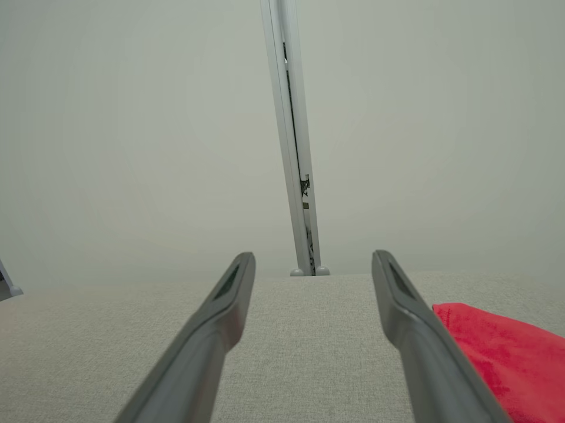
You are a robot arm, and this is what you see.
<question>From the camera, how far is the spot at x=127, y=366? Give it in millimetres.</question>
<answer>About 331 millimetres from the camera.</answer>
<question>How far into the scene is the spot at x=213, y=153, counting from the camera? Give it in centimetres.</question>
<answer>Estimated at 75.4 centimetres.</answer>
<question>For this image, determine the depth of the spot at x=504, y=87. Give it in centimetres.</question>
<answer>Close to 59.1 centimetres.</answer>
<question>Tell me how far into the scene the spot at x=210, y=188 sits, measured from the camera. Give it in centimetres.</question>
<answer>78.2 centimetres from the camera.</answer>
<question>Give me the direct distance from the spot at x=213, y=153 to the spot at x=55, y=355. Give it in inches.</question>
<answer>Roughly 20.3 inches in a straight line.</answer>
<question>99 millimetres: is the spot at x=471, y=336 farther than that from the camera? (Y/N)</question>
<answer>Y.</answer>
